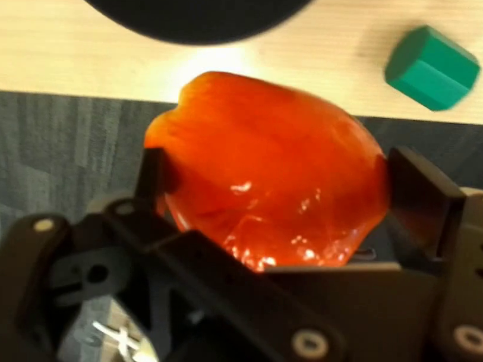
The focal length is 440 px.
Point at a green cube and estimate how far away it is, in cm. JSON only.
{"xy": [434, 70], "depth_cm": 25.6}
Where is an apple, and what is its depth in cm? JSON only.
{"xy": [266, 166], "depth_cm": 13.6}
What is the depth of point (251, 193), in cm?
13.3
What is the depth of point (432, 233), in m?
0.135
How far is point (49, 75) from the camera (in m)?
0.369
